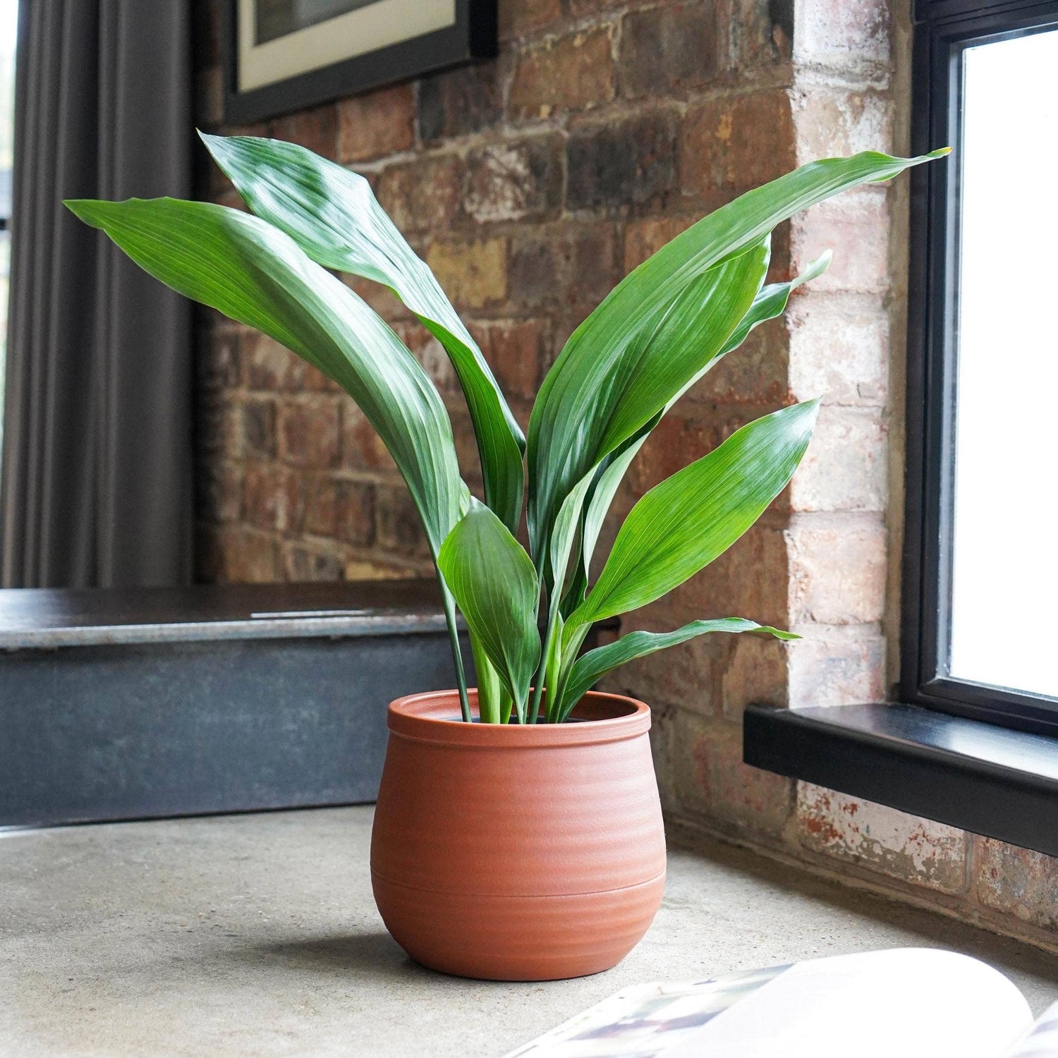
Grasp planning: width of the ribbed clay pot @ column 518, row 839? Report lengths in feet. 0.6 ft.
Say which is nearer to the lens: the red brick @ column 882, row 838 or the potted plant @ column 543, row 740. The potted plant.
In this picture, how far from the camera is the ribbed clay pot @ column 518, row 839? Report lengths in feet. 4.3 ft.
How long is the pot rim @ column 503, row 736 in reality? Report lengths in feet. 0.5 ft.
